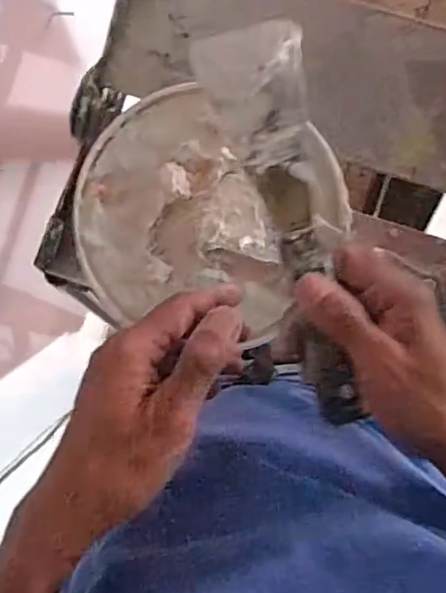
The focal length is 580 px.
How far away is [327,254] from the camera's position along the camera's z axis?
0.949 ft

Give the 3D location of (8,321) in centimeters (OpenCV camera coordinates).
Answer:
(-29.6, 3.2, 80.8)

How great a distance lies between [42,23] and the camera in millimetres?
564

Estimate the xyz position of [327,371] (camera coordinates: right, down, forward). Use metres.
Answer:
(0.052, 0.036, 0.294)

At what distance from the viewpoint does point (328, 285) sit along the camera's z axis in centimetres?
28.2

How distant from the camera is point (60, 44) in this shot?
603 mm

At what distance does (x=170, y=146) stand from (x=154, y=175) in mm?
23

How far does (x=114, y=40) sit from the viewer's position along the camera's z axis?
1.243ft

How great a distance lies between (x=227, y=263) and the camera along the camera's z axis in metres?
0.384

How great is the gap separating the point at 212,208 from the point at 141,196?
56 mm

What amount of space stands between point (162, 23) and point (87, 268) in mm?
177

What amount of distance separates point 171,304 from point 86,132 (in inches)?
6.41

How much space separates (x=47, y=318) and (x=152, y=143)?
0.561m

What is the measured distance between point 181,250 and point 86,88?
0.125 m

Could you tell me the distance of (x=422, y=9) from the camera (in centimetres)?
204.0

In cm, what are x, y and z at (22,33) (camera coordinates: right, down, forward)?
(-19.2, -25.2, 53.1)

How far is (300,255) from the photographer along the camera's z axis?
11.26 inches

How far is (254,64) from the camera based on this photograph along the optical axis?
11.01 inches
